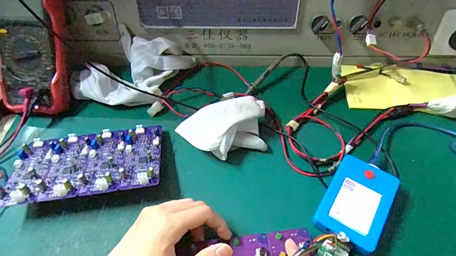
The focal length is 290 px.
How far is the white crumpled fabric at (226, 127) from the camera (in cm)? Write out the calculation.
Edge pixels: (174, 130), (265, 109)
True size ≈ 12.9 cm
Size in the image = √((265 − 174)² + (130 − 109)²) = 93 px
Distance = focal length × true size ÷ size in the image = 290 × 12.9 ÷ 93 = 40.2 cm
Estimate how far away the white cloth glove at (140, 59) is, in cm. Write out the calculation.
Edge pixels: (73, 96), (195, 58)
True size ≈ 21.1 cm
Size in the image = √((195 − 73)² + (96 − 58)²) = 128 px
Distance = focal length × true size ÷ size in the image = 290 × 21.1 ÷ 128 = 47.8 cm
